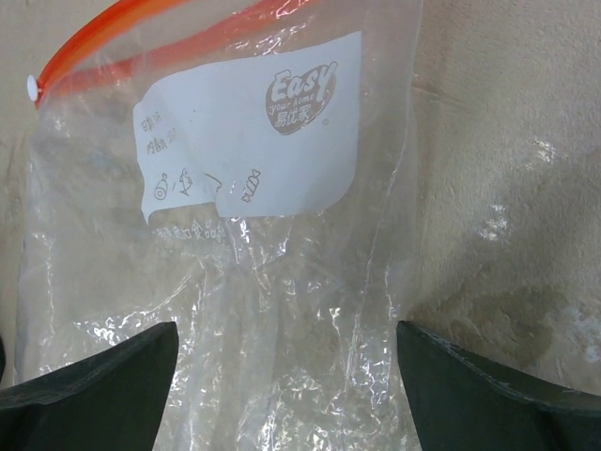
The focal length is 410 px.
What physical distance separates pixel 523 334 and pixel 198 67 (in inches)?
7.02

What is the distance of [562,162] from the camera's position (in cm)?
12.7

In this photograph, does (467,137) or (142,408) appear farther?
(467,137)

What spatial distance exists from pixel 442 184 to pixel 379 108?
0.122ft

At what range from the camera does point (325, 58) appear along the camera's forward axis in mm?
165

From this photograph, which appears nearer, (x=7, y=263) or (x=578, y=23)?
(x=578, y=23)

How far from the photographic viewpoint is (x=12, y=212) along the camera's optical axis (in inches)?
11.58

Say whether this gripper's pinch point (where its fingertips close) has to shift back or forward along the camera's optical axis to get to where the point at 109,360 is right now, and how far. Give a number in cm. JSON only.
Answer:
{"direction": "back", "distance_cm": 5.1}

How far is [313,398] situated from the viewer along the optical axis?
0.174m

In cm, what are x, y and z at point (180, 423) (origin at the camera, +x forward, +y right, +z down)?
(21.5, -6.5, 10.6)

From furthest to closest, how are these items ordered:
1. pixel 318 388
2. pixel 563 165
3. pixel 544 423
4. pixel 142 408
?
1. pixel 318 388
2. pixel 563 165
3. pixel 142 408
4. pixel 544 423

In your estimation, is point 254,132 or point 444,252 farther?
point 254,132

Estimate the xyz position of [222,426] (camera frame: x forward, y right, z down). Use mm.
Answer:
(201, -39, 100)

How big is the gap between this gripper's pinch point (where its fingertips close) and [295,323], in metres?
0.032

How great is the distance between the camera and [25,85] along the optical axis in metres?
0.277

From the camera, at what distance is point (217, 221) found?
19.6cm

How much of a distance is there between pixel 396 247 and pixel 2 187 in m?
0.302

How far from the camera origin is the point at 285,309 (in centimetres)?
17.9

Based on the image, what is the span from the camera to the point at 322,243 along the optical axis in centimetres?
16.9

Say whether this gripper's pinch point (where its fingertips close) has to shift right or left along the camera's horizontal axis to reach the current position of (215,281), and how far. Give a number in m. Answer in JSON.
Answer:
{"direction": "left", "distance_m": 0.036}

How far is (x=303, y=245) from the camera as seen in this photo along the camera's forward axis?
0.569ft

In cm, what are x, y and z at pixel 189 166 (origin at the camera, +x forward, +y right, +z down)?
(20.3, -5.6, -2.9)

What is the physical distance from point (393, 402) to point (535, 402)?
9.1cm

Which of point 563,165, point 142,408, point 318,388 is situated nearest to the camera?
point 142,408

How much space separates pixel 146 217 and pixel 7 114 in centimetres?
16.9

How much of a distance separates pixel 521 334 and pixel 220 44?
17.3 centimetres

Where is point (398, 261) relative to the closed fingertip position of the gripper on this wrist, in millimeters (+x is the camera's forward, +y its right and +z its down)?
(8, 43, -24)
